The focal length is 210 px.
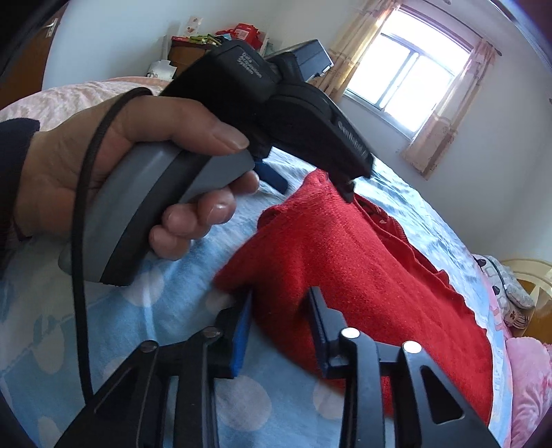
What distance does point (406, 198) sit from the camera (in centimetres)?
67.6

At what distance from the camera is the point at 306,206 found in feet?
0.469

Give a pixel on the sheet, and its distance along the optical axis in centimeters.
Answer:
(138, 310), 8.6 centimeters

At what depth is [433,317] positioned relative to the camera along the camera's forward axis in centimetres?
17.2

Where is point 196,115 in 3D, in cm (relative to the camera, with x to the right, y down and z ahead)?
(-3.1, -4.7, 6.7)

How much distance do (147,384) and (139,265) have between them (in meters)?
0.057

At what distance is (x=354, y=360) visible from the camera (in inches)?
2.46

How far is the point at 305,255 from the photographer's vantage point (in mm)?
134

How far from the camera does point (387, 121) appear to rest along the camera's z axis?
1620mm

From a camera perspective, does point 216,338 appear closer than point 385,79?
Yes

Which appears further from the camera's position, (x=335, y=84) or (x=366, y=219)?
(x=335, y=84)

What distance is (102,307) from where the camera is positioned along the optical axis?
0.075 m

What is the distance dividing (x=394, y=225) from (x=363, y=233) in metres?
0.122

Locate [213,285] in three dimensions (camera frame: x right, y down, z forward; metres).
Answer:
(-0.038, 0.028, 0.118)

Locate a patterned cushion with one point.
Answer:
(507, 293)

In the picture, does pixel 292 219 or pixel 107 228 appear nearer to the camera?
pixel 107 228

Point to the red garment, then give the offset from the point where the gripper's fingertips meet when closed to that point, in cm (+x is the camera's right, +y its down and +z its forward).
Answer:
[362, 276], offset (6.4, -0.7, 2.2)

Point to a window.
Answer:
(407, 76)

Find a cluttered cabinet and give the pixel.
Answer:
(186, 52)

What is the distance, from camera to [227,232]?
15.3 cm

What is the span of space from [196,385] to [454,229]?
7.587 ft

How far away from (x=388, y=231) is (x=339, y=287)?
0.641 feet
